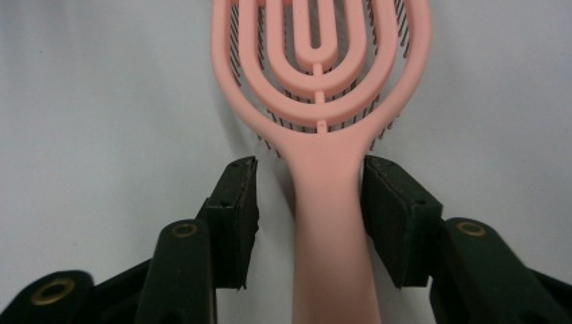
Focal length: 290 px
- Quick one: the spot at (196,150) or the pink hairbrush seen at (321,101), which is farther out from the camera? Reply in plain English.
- Of the pink hairbrush seen at (321,101) and the spot at (196,150), the camera is farther from the spot at (196,150).
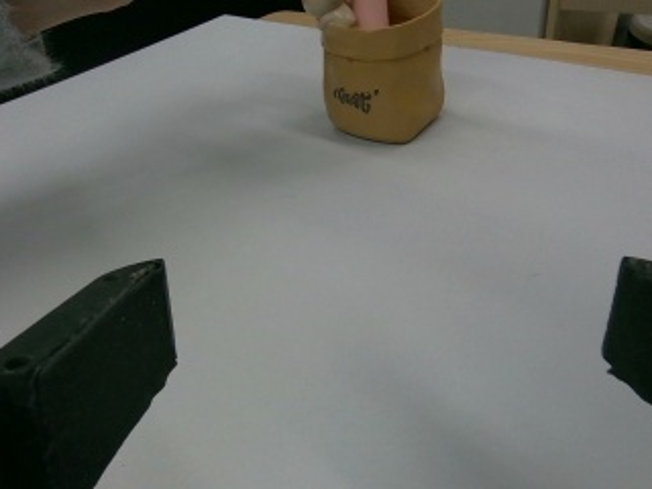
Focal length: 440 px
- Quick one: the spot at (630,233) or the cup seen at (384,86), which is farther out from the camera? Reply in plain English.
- Of the cup seen at (384,86) and the spot at (630,233), the camera is farther from the cup seen at (384,86).
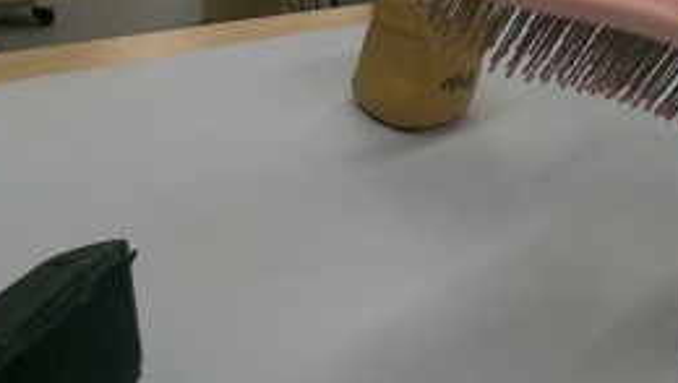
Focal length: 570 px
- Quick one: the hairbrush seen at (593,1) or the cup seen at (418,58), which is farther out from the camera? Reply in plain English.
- Of the cup seen at (418,58) and the hairbrush seen at (593,1), the camera is farther from the cup.
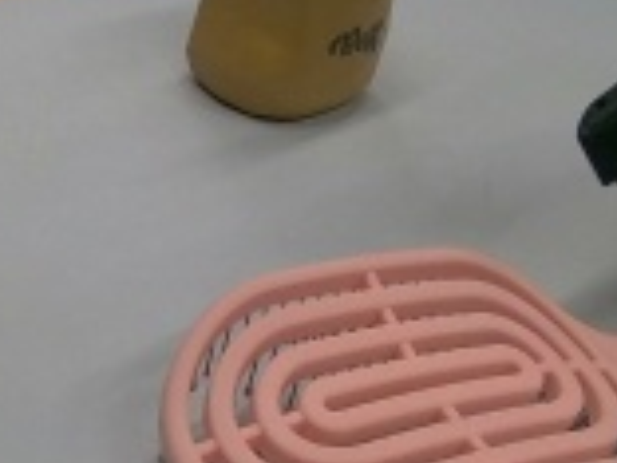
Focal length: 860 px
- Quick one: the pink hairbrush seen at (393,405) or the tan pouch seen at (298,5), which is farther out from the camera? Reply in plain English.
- Of the tan pouch seen at (298,5) and the pink hairbrush seen at (393,405), the camera is farther from the tan pouch.
